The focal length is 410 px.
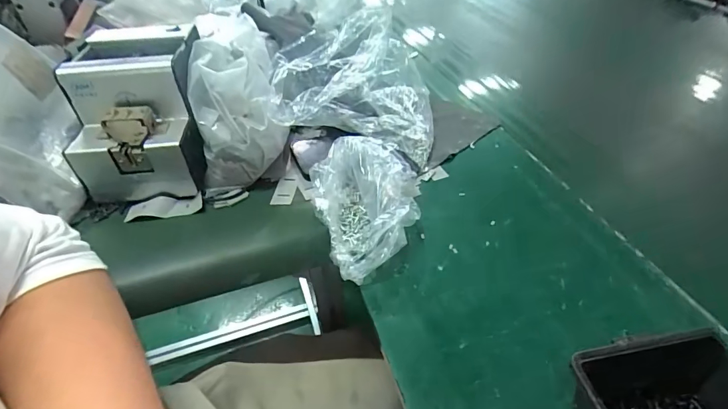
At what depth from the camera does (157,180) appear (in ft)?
1.547

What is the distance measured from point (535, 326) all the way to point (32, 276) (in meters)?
0.392

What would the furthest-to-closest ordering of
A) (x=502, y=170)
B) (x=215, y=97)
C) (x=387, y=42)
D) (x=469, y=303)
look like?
1. (x=387, y=42)
2. (x=502, y=170)
3. (x=215, y=97)
4. (x=469, y=303)

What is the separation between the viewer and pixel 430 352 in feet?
1.134

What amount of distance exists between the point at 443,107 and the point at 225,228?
14.99 inches

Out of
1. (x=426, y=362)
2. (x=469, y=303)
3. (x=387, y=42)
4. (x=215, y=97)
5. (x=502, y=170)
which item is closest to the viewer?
(x=426, y=362)

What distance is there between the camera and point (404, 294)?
1.295 feet

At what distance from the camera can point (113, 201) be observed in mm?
482

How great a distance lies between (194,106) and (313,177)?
0.531 ft

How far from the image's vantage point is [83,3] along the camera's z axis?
0.630m

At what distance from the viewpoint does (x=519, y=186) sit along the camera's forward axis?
48.6 centimetres

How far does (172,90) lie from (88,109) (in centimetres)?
10.5

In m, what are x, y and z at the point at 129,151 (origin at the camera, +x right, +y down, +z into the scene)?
(-0.258, -0.059, 0.450)

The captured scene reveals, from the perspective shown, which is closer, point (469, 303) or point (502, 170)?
point (469, 303)

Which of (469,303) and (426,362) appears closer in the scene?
(426,362)

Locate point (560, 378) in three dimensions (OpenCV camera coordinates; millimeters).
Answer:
(159, 141, 331)

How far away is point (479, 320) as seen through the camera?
0.370 m

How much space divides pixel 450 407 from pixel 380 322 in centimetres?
9.0

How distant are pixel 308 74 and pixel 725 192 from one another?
1834mm

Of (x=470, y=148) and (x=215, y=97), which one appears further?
(x=470, y=148)

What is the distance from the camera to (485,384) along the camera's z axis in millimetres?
327

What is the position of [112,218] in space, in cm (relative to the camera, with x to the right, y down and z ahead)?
(-29.4, 1.7, 47.8)

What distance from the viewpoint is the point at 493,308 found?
14.95 inches
